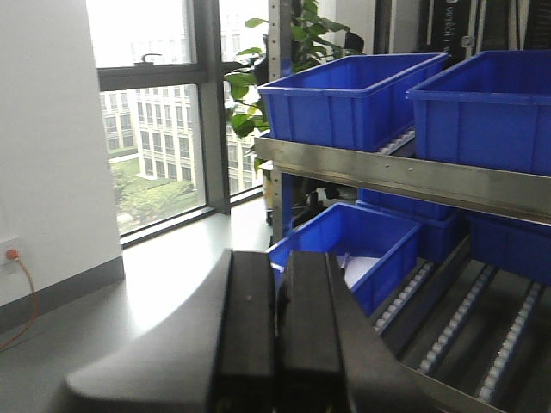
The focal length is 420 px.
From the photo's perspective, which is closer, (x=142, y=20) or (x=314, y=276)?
(x=314, y=276)

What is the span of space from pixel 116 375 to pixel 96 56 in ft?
8.086

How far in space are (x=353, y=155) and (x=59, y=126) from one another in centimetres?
182.1

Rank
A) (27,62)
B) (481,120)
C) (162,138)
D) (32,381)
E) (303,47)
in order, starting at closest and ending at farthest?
(481,120), (32,381), (27,62), (303,47), (162,138)

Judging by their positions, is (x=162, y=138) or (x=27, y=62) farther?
(x=162, y=138)

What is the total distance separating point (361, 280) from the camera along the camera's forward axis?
105.5 centimetres

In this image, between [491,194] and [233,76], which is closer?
[491,194]

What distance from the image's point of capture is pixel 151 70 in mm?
2280

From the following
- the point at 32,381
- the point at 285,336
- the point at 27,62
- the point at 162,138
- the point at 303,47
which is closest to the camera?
the point at 285,336

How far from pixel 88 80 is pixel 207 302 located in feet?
7.920

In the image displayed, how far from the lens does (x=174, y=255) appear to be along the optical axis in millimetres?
2268

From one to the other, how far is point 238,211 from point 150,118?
0.849 m

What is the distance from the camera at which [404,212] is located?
1.395m

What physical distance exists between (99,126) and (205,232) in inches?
33.02

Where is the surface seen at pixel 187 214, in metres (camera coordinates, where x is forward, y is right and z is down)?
(2.592, -0.535, 0.137)

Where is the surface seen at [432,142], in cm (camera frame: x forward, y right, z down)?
(90.2, 33.3, -10.6)

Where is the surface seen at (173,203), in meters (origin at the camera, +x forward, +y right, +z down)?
(2.547, -0.609, 0.067)

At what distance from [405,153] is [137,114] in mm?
1777

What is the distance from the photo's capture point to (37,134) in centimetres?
202.5

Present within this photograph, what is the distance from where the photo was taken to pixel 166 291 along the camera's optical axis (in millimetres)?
1938

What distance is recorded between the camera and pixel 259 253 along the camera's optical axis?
0.113 m

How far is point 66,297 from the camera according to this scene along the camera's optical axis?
1935 mm

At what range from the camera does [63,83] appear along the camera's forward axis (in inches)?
83.15
